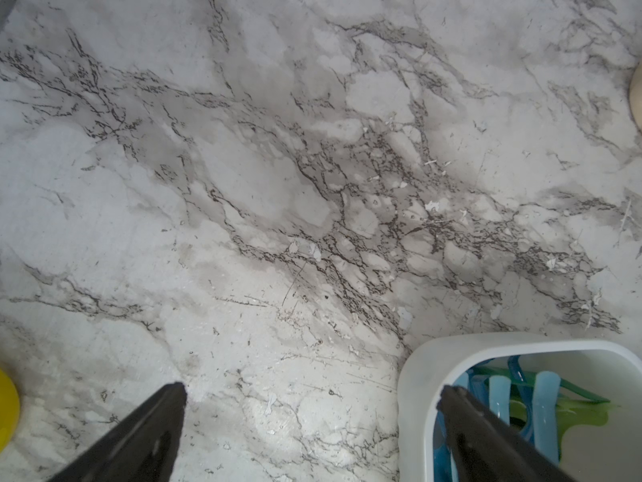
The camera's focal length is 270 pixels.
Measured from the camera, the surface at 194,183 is 20.0 centimetres away.
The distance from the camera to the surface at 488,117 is 24.3 centimetres.
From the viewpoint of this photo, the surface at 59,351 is 18.2 centimetres away.
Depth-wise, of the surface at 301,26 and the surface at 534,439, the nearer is the surface at 534,439.
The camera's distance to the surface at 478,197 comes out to 23.9 centimetres.
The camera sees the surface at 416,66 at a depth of 23.3 centimetres.
